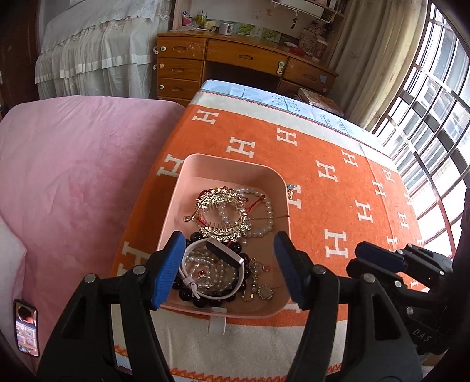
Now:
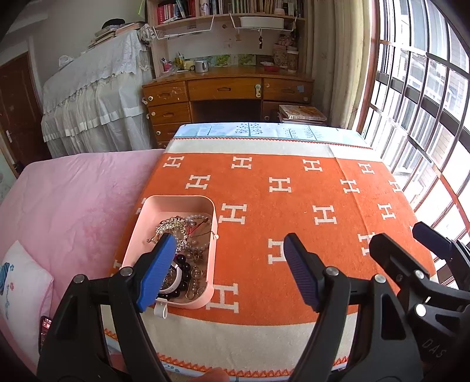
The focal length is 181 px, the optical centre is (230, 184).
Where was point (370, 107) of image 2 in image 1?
[386, 118]
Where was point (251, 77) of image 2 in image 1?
[278, 53]
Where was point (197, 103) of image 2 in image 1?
[212, 64]
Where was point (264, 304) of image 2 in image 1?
hidden
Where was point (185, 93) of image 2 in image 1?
[203, 51]
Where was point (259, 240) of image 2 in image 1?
[316, 229]
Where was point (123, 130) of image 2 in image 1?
[124, 77]
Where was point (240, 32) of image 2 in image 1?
[275, 7]
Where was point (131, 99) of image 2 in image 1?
[141, 47]
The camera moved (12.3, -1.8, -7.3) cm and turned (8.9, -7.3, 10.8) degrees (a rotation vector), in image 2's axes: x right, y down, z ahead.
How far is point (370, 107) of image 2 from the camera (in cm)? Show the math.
In image 1: (386, 118)
Lens distortion: too large to triangulate
Estimated depth: about 71.8 cm
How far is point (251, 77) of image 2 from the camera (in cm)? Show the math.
In image 1: (278, 53)
Lens distortion: too large to triangulate
Estimated depth: about 99.4 cm
